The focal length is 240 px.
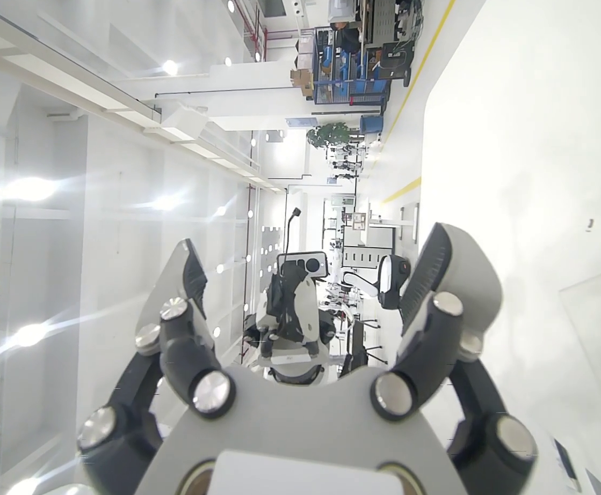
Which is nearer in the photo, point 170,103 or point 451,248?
point 451,248

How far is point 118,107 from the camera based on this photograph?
10.753ft

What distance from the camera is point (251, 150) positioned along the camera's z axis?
7115mm

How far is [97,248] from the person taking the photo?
3714mm

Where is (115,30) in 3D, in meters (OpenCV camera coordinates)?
(-3.048, -3.587, 3.670)

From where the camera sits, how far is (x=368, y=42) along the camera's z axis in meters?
3.416

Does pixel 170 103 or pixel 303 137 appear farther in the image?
pixel 303 137

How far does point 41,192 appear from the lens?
3121 millimetres

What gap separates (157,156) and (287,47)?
4.786 metres

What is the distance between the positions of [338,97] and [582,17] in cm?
526.9

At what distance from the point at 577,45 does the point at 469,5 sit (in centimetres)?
256.7

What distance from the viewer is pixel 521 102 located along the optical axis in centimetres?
27.8

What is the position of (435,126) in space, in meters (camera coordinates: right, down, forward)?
(0.328, -0.293, 0.539)

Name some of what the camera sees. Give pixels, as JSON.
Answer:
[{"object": "zip tie", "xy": [294, 219]}]

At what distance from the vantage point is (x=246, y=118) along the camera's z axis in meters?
4.642

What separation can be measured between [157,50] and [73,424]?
6.367 meters

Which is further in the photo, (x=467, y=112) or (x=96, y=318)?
(x=96, y=318)

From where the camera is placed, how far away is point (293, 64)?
4329mm
